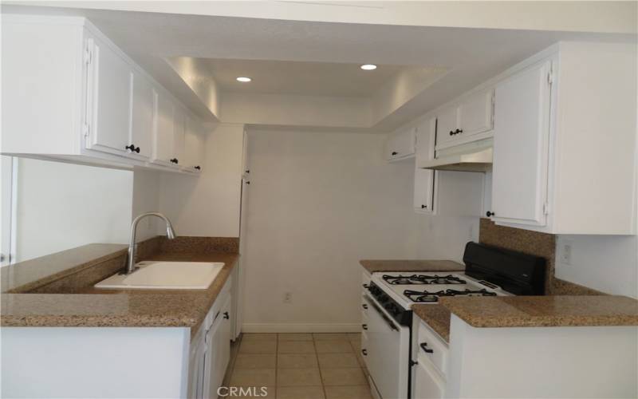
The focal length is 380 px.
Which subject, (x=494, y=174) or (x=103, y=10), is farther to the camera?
(x=494, y=174)

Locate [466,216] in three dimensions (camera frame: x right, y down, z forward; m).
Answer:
(1.19, 0.14, 3.05)

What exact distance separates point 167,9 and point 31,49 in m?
0.55

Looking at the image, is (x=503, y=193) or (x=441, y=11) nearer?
(x=441, y=11)

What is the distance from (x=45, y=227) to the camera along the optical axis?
2.45 meters

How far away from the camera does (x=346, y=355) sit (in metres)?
3.62

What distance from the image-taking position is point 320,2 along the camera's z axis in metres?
1.44

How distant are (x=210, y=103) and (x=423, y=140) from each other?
1754mm

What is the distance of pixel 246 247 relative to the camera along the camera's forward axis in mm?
4105

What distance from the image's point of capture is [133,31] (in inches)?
62.2

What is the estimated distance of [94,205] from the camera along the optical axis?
256 centimetres

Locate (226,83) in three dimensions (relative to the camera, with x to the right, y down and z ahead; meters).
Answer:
(-0.82, -1.04, 3.40)

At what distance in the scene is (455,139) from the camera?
8.13 ft

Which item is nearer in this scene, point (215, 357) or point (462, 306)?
point (462, 306)

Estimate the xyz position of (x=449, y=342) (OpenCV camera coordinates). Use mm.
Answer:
(554, 608, 1616)

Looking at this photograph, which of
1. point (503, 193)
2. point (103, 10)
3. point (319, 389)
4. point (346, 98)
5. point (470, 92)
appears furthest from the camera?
point (346, 98)

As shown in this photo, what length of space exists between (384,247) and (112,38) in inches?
130

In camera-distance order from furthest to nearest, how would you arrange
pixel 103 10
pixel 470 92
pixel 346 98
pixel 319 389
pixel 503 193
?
pixel 346 98 > pixel 319 389 > pixel 470 92 > pixel 503 193 > pixel 103 10

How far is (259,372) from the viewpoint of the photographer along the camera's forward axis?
3.23 metres

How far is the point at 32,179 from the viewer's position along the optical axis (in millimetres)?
2375

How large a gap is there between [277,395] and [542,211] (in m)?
2.28

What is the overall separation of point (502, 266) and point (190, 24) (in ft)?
7.30

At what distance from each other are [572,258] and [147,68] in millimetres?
2462
